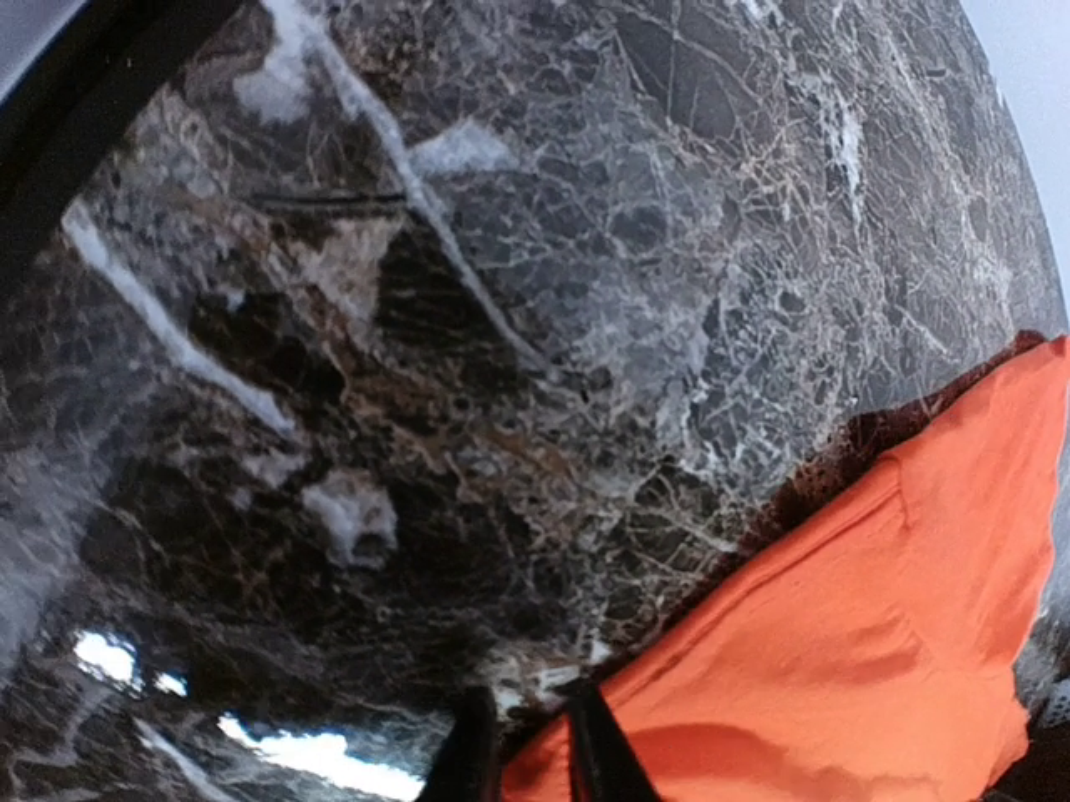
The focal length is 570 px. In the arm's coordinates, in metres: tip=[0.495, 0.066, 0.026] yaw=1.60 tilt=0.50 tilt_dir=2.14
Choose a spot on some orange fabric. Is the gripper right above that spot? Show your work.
Orange fabric: at (870, 654)
Spot straight below the gripper: (519, 687)
Offset right in the image ≈ 0.111 m
Offset up in the image ≈ -0.031 m (as if seen from straight overhead; perspective puts the point's pixel above the landing spot)
Image right, in the arm's axes = (cos(yaw), sin(yaw)) = (cos(1.60), sin(1.60)) = (-0.029, 1.000)
Image up, in the arm's axes = (-sin(yaw), cos(yaw)) = (-1.000, -0.029)
Move = offset right * image right + offset up * image up = 0.111 * (-0.029, 1.000) + (-0.031) * (-1.000, -0.029) = (0.028, 0.112) m
Goal = tip + move = (0.495, 0.066) + (0.028, 0.112) = (0.523, 0.178) m
Distance to move = sqrt(0.028^2 + 0.112^2) = 0.115 m
Lined up (within 0.02 m)? 0.115 >= 0.02, so no
